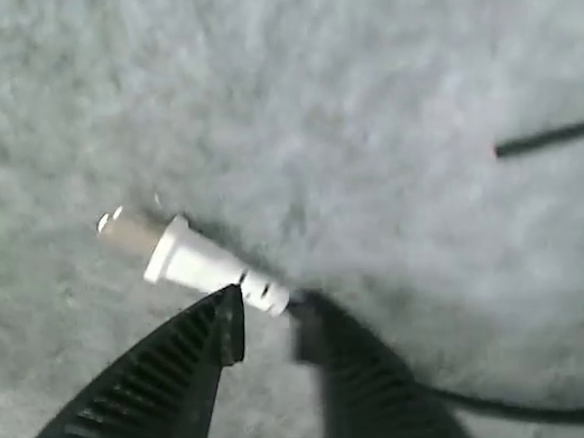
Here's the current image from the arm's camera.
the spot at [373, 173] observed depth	128mm
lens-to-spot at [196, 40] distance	122mm
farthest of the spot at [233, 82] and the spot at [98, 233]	the spot at [98, 233]
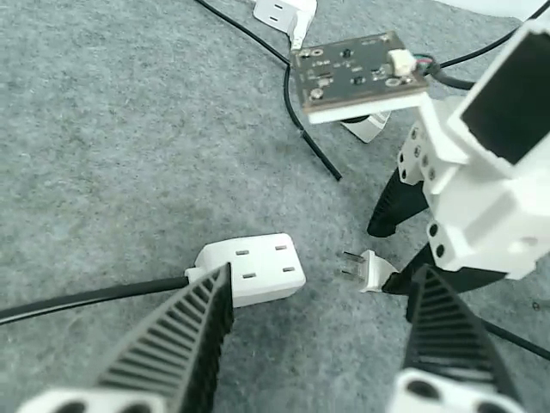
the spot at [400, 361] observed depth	209mm
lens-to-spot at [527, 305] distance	271mm
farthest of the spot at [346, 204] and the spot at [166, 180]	the spot at [346, 204]
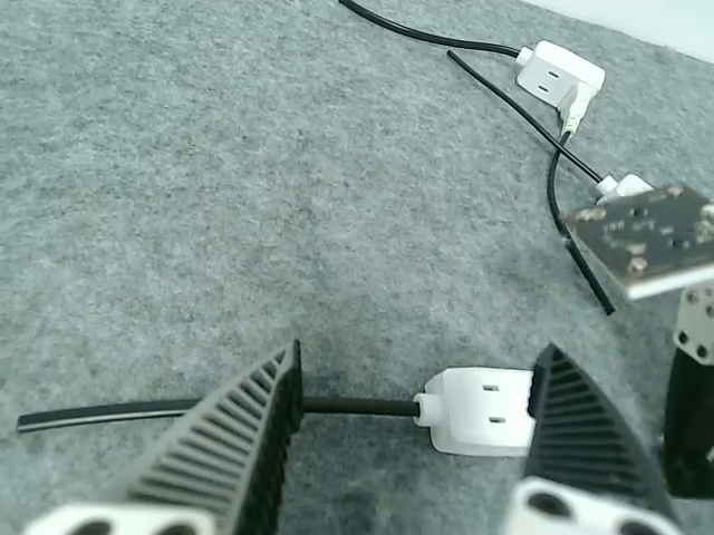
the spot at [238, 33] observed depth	280mm
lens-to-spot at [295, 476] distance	167mm
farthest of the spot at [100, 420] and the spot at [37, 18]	the spot at [37, 18]
